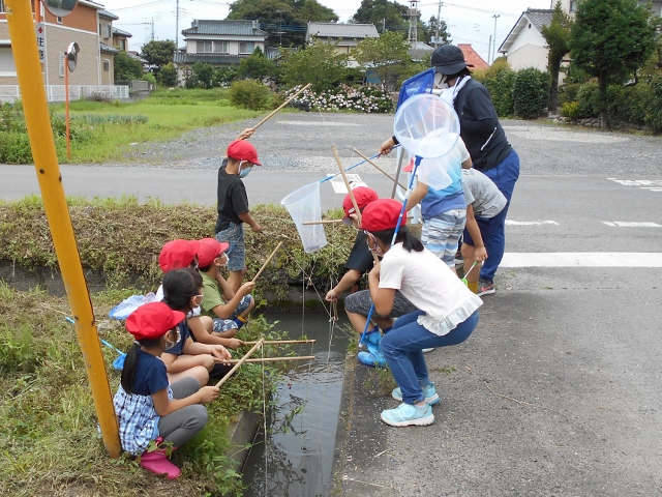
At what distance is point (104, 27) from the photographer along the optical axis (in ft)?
164

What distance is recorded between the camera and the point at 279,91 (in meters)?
39.7

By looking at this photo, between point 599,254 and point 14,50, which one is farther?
point 599,254

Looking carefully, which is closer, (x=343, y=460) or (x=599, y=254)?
(x=343, y=460)

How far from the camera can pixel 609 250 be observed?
7398 mm

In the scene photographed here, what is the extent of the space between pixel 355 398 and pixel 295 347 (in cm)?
179

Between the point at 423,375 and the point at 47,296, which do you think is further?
the point at 47,296

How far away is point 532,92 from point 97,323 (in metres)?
31.7

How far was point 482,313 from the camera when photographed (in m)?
5.46

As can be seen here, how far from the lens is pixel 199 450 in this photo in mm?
3424

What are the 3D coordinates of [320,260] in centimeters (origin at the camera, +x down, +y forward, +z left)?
(11, 624, 10)

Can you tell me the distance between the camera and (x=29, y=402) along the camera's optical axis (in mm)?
3906

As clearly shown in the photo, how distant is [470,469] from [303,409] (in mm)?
1670

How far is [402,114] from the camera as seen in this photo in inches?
156

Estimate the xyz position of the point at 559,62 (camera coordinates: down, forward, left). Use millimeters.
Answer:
(-9581, 33406, -11770)

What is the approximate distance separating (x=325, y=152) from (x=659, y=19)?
50.5 ft

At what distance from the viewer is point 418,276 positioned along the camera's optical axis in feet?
11.5

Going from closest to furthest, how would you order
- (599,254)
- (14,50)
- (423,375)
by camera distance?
(14,50) → (423,375) → (599,254)

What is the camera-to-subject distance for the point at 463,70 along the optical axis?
16.6 feet

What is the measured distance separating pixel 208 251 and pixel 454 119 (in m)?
1.80

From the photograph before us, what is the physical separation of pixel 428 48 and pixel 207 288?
65530 millimetres

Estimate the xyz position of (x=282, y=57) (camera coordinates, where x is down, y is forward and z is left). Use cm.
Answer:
(-1248, 4234, 315)

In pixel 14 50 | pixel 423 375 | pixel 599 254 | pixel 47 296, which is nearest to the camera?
pixel 14 50
